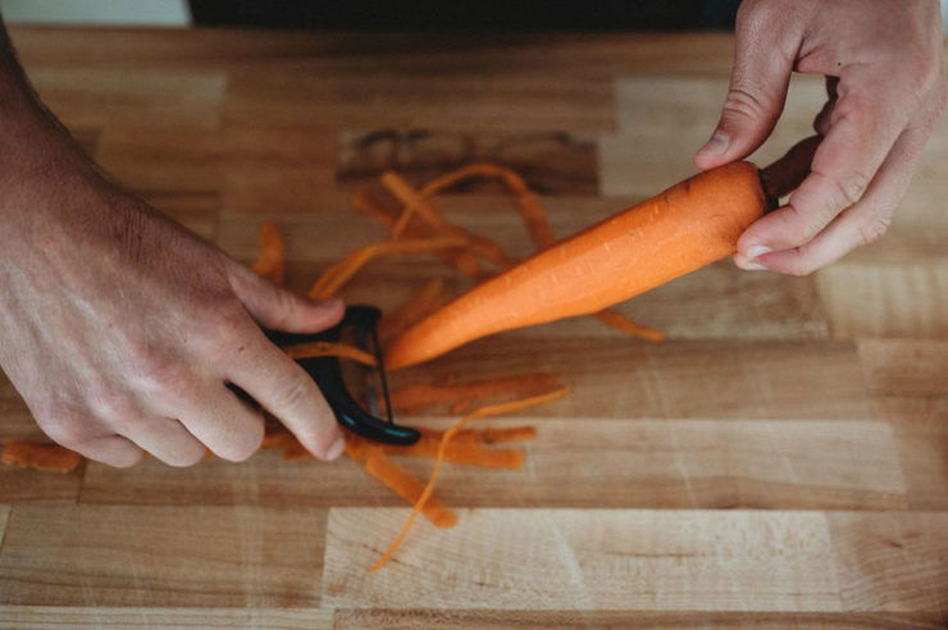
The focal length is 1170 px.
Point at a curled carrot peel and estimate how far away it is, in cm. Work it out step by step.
Pixel: (441, 460)
Edge pixels: (369, 570), (564, 386)
Span in the image = sqrt((564 - 369)^2 + (570 - 386)^2) = 268 px
Physical span ≈ 13.6 cm
Distance from the camera = focal length * physical span / span in the image = 1170 * 13.6 / 268 = 59.4 cm
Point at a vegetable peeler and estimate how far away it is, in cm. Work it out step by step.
Pixel: (337, 383)
Edge pixels: (326, 331), (391, 443)
Span in the image = sqrt((391 - 326)^2 + (443 - 331)^2) = 129 px
Physical span ≈ 6.2 cm
Distance from the camera = focal length * physical span / span in the image = 1170 * 6.2 / 129 = 56.2 cm
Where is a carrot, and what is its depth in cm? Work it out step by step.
Pixel: (601, 264)
Edge pixels: (386, 359), (762, 190)
Span in the image = sqrt((762 - 386)^2 + (359 - 190)^2) = 412 px
Physical span ≈ 18.9 cm
Distance from the camera = focal length * physical span / span in the image = 1170 * 18.9 / 412 = 53.7 cm
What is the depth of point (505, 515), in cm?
56.9
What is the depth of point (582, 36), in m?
0.73
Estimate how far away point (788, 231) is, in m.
0.49
